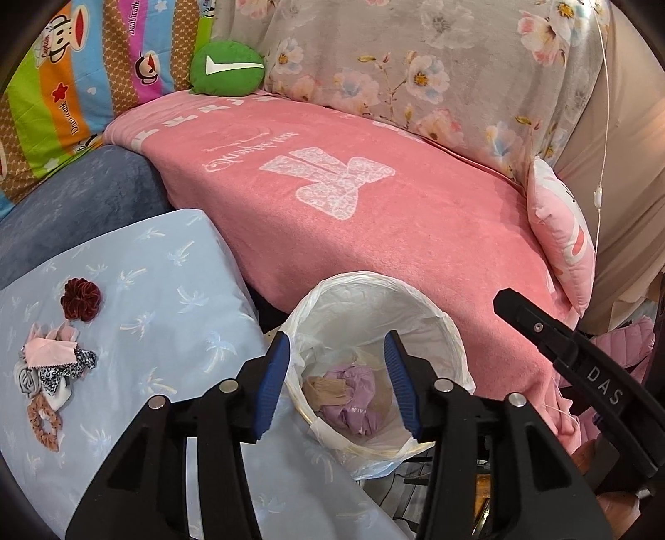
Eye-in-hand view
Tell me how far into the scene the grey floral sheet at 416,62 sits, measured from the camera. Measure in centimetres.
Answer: 60.7 centimeters
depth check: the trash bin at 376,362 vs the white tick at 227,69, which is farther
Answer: the white tick
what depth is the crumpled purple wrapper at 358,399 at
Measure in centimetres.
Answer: 39.7 centimeters
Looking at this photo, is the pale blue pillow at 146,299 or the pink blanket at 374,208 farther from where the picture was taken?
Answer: the pink blanket
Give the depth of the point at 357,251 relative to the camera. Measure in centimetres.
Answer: 37.4 centimeters
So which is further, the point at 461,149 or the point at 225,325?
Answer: the point at 461,149
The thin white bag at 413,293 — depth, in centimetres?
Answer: 35.8 centimeters
